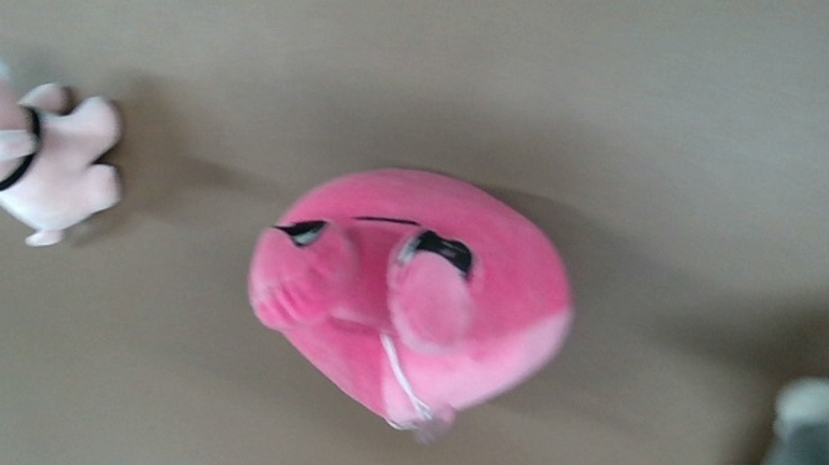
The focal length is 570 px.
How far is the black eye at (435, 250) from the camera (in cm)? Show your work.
True span ≈ 2.7 cm
Endpoints: (410, 244), (471, 259)
Span in the image = √((471 - 410)² + (259 - 244)²) = 63 px
Distance = focal length · true span / span in the image = 570 · 2.7 / 63 = 24.4 cm
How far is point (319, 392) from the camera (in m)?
0.476
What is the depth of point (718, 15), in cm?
31.8
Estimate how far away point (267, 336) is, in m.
0.483
